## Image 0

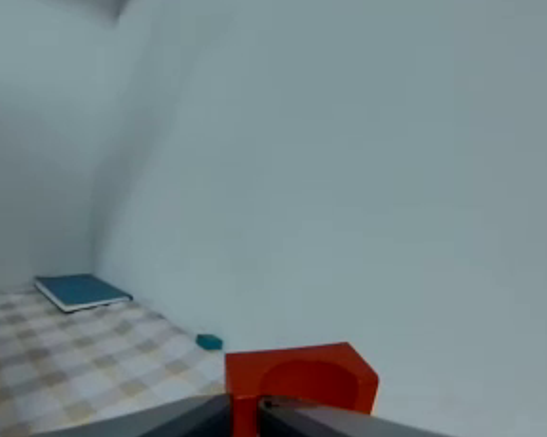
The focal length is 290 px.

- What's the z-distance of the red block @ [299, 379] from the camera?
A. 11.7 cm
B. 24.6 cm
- A
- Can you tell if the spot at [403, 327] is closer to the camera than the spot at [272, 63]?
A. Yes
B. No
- A
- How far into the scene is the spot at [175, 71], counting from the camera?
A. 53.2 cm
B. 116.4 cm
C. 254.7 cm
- A
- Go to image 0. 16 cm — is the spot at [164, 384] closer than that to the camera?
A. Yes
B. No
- B
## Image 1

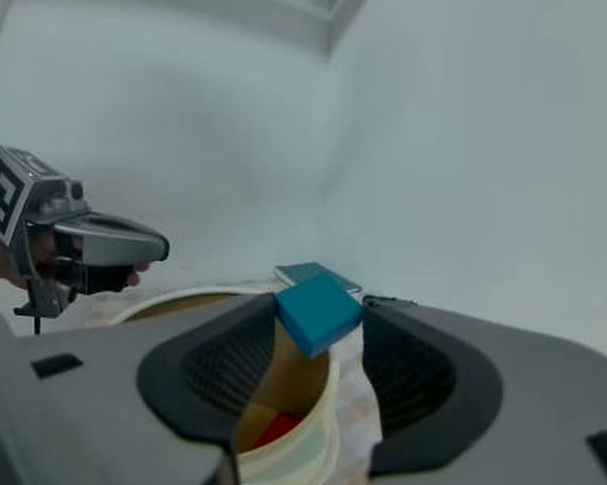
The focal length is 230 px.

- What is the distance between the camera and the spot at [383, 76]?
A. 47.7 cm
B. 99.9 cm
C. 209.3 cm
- A
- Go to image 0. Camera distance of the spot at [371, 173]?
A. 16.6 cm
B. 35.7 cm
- B
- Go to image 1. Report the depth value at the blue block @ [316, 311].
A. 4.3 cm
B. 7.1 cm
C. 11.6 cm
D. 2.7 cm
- C
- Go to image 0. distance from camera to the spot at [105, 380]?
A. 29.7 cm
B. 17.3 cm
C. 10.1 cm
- A
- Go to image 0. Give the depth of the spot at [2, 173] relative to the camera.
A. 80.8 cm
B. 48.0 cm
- B
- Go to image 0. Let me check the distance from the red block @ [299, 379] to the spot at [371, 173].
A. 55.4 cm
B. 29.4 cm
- B
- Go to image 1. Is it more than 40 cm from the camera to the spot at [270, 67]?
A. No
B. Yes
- B
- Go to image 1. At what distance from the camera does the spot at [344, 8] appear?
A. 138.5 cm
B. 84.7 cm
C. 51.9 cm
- C
